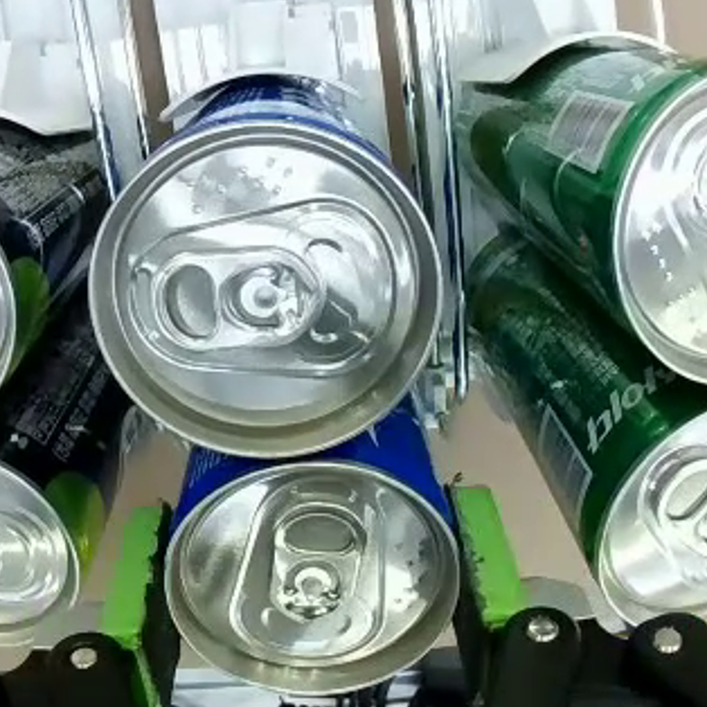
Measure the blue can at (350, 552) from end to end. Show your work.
True size ≈ 4.7 cm
Edges: (168, 592), (452, 530)
Size in the image = sqrt((452 - 168)^2 + (592 - 530)^2) = 291 px
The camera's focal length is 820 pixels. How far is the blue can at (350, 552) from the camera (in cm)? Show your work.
Depth = focal length * true size / size in the image = 820 * 4.7 / 291 = 13.2 cm
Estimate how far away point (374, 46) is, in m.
0.23
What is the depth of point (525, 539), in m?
0.30
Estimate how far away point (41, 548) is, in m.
0.15
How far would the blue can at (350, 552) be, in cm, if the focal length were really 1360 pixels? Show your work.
Depth = focal length * true size / size in the image = 1360 * 4.7 / 291 = 22.0 cm
